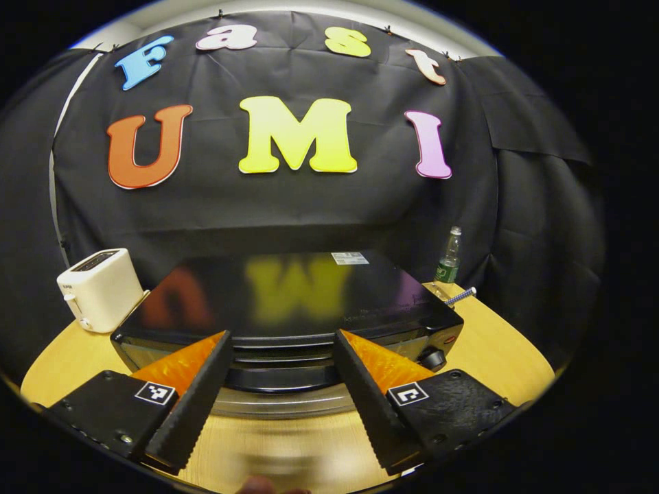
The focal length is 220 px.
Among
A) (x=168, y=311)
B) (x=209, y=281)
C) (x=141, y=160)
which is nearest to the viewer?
(x=168, y=311)

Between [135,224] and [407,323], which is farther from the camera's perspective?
[135,224]

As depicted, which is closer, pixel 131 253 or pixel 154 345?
pixel 154 345

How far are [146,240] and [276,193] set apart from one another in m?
0.412

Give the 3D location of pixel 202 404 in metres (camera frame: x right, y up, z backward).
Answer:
(-0.055, -0.086, -0.064)

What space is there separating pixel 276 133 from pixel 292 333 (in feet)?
1.924

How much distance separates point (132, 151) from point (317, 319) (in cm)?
71.1

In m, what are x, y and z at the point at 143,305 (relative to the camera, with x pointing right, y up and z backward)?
(-0.171, -0.063, -0.143)

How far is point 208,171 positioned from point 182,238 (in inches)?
8.74

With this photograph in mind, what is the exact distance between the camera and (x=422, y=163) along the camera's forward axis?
0.647 metres

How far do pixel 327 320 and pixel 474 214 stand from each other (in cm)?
79.7

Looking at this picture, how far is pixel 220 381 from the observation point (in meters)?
0.094

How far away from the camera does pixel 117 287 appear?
0.305 m

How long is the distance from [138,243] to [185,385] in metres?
0.627

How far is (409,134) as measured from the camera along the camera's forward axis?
623 millimetres

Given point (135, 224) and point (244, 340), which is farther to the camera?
point (135, 224)

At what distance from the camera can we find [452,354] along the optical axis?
0.315 m

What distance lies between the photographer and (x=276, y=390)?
0.381 ft

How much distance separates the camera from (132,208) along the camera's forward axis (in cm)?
42.9

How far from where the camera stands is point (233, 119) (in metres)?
0.475

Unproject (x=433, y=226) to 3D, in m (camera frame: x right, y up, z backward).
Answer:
(0.376, 0.085, -0.722)

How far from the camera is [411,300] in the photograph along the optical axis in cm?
19.4

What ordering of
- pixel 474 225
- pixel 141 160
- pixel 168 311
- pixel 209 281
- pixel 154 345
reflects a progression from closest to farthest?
1. pixel 154 345
2. pixel 168 311
3. pixel 209 281
4. pixel 141 160
5. pixel 474 225
